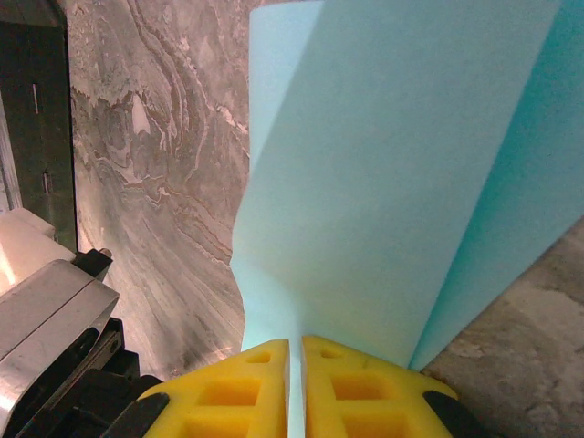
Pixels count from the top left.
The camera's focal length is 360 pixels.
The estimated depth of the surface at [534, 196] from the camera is 5.0 centimeters.
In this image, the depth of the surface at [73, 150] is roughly 29.0 centimeters.
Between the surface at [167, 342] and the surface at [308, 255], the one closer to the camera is the surface at [308, 255].
